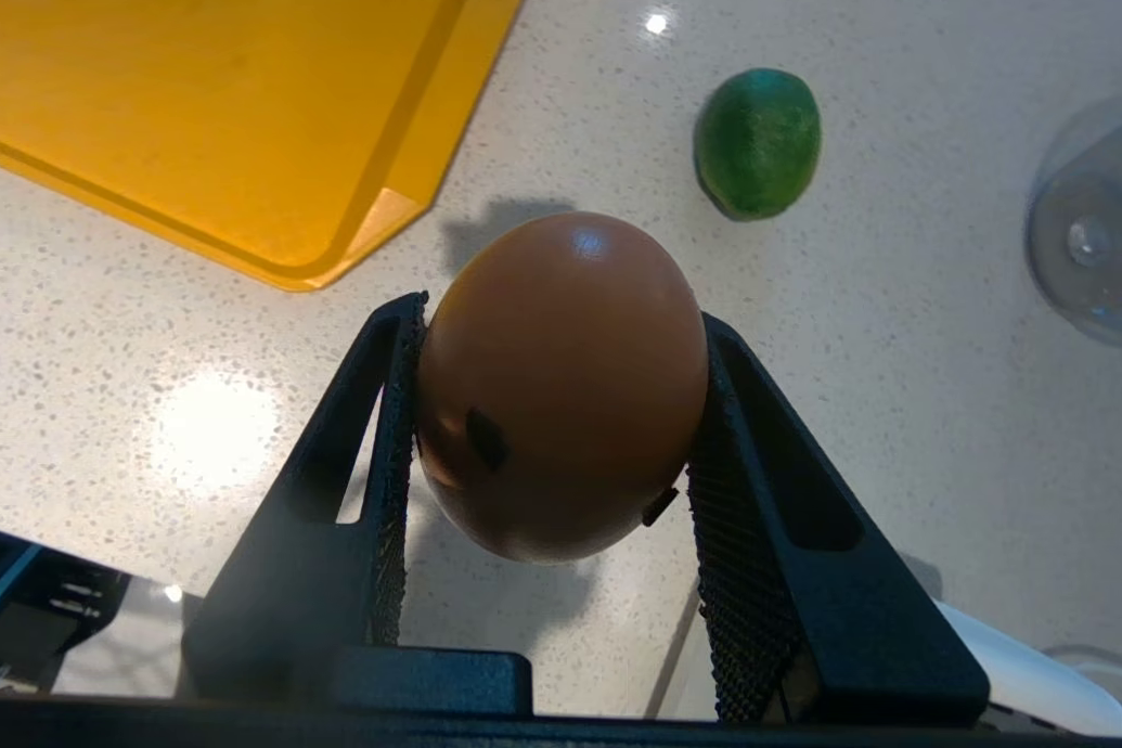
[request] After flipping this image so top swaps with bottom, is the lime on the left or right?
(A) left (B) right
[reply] B
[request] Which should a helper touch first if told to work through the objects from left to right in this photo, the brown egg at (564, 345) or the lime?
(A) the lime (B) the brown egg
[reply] B
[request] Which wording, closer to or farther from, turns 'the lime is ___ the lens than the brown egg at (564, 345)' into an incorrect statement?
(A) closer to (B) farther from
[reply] A
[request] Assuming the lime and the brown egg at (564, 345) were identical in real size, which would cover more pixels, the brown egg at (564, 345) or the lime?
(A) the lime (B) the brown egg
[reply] B
